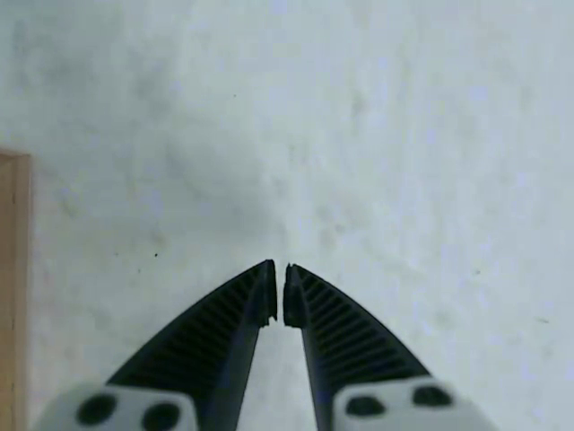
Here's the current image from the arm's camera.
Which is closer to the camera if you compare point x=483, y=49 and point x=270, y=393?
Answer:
point x=483, y=49
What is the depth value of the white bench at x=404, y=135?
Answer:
13.5 centimeters
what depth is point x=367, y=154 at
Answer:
13.7 centimeters
